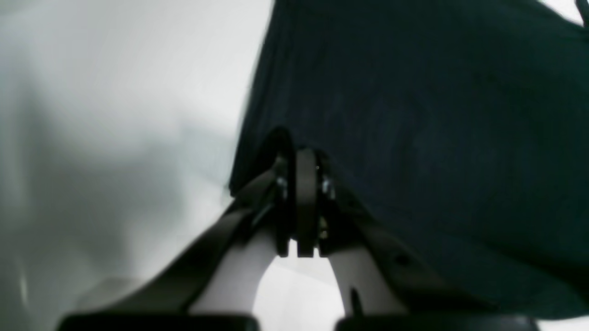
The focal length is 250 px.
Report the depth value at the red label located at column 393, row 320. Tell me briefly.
I can't see the red label here.
